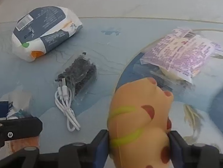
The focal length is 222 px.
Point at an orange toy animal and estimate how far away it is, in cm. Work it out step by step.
Position in the image: (140, 121)
Edges: (107, 130), (168, 133)
Size in pixels = √((168 - 107)² + (133 - 130)²) = 61 px
Actual size ≈ 3.7 cm
Depth = focal length · actual size / size in pixels = 222 · 3.7 / 61 = 13.5 cm
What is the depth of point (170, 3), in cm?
38.8
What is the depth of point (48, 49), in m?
0.33
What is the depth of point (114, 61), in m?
0.32
